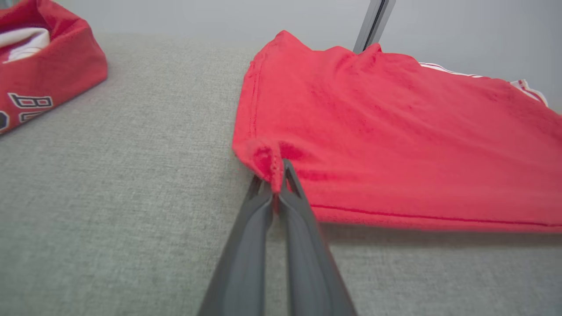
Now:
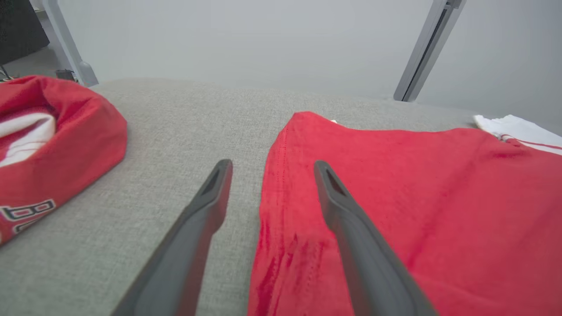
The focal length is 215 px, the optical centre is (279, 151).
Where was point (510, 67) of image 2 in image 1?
[446, 35]
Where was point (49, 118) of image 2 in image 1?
[44, 31]
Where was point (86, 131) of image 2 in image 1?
[77, 44]
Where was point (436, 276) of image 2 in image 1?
[349, 138]
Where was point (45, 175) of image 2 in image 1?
[46, 73]
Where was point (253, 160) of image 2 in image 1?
[220, 80]
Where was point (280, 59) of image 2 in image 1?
[245, 25]
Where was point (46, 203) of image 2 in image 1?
[46, 99]
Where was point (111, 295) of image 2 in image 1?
[111, 150]
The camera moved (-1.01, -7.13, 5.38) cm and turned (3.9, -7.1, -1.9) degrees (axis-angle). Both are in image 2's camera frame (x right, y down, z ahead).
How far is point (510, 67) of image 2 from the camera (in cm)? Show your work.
Match in image 1: (446, 35)
Lens distortion: too large to triangulate
Depth ≈ 50.7 cm
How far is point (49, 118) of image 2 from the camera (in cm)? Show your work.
Match in image 1: (44, 31)
Lens distortion: too large to triangulate
Depth ≈ 14.3 cm
